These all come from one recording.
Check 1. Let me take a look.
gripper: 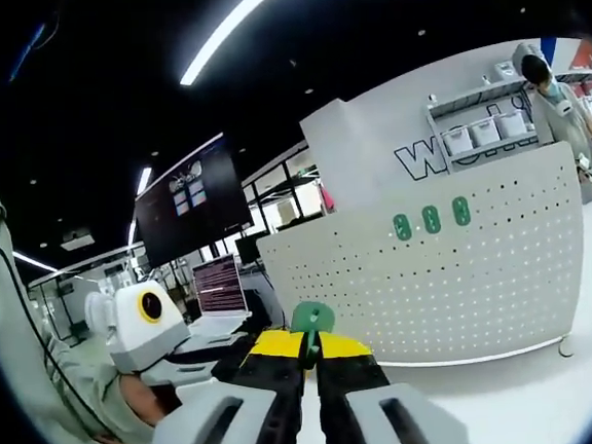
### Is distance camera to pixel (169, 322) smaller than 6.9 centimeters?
No

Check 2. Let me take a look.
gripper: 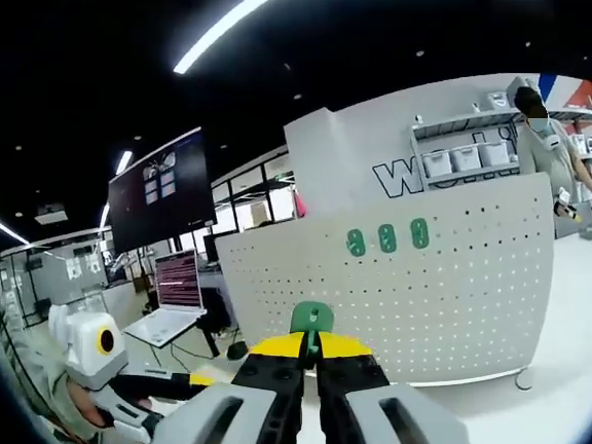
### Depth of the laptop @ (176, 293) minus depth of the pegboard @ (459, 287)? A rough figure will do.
52 centimeters

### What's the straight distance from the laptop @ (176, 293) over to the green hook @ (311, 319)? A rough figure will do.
86 centimeters

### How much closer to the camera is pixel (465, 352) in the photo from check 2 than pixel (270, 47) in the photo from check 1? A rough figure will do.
148 centimeters

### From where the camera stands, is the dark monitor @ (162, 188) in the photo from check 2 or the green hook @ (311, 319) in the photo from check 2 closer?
The green hook

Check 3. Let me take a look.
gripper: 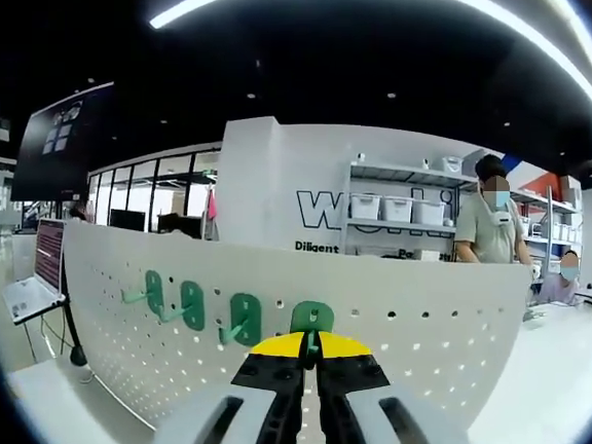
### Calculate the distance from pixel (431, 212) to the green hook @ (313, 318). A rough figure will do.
224 centimeters

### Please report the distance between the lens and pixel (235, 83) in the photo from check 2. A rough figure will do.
216 centimeters

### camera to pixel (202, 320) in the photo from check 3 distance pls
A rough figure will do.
16 centimeters

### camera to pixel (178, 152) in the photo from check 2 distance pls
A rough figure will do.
66 centimeters

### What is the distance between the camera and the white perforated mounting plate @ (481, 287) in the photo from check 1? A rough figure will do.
25 centimeters

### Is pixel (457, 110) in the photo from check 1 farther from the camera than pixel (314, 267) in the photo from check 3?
Yes

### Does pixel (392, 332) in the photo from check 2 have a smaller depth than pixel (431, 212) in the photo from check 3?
Yes

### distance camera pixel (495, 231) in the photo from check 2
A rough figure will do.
21 centimeters

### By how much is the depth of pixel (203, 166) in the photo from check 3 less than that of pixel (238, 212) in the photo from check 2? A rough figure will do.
118 centimeters

